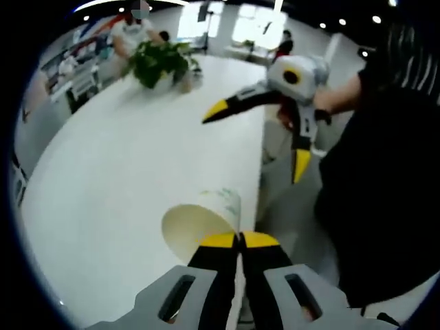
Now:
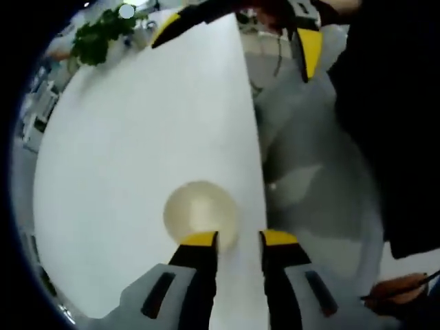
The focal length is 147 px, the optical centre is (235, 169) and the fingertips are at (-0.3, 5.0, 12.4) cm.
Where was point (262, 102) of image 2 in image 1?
[269, 172]
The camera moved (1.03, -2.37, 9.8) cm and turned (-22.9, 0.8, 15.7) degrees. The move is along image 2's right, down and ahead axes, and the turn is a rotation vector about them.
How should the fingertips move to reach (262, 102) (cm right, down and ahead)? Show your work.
Match in image 1: (269, 172)
Lens distortion: small
With the camera's turn undone = (269, 172) rotated by (22.9, -0.8, -15.7) degrees = (261, 101)
Shift in x = 261 - 262 = -1 px, too small to triangulate
Estimated depth ≈ 29.1 cm
Right of the camera ≈ 5.9 cm
Down from the camera ≈ -14.6 cm
From the fingertips = (right, down, depth) - fingertips = (5.9, -14.6, 29.1) - (-0.3, 5.0, 12.4) = (6.2, -19.6, 16.7) cm
Is that point where the fingertips would close? no
